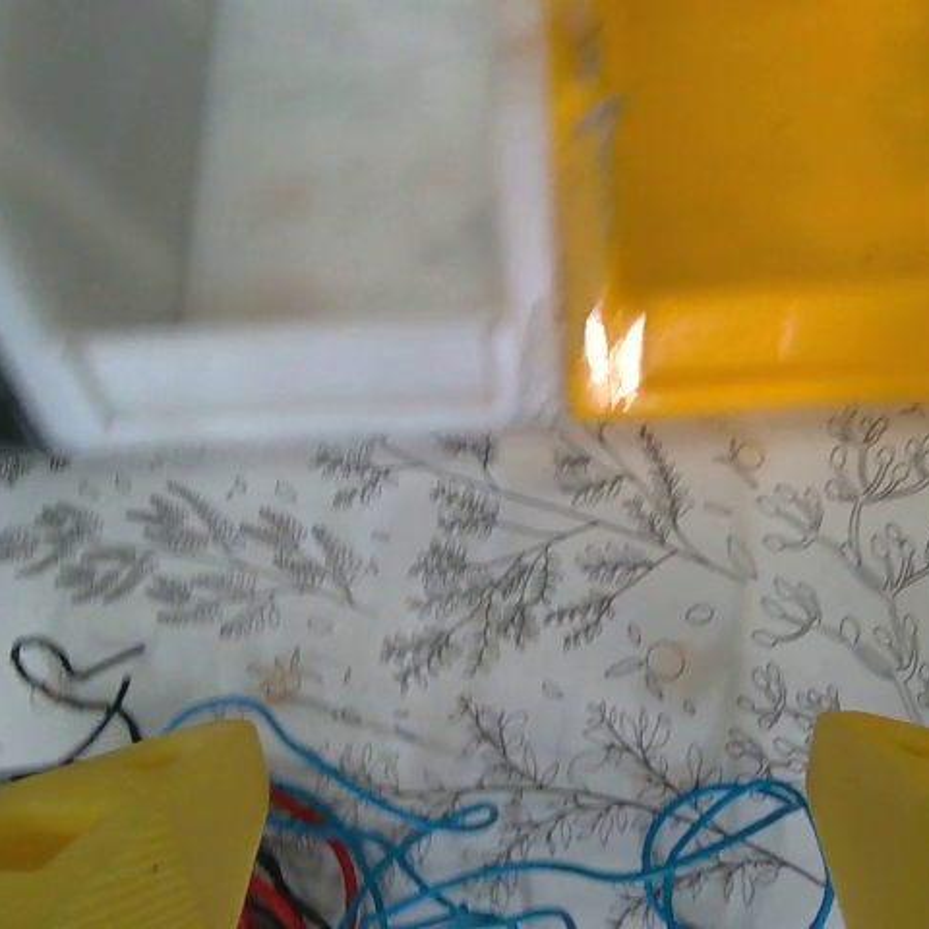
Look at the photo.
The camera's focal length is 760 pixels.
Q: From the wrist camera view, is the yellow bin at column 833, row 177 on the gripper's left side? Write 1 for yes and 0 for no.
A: 0
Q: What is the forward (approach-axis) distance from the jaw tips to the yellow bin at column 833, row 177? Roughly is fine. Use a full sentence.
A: Along the gripper's pointing direction, the yellow bin at column 833, row 177 lies ahead of the fingertips by 6 inches.
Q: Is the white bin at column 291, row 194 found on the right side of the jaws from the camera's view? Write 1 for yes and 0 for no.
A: 0
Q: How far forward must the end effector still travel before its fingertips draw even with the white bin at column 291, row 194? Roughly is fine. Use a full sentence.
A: The along-axis distance from the fingertips to the white bin at column 291, row 194 works out to 6 inches.
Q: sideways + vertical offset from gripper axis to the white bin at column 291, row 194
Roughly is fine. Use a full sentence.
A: The sideways and vertical offset from the gripper's axis to the white bin at column 291, row 194 is 3 inches left and 2 inches up.
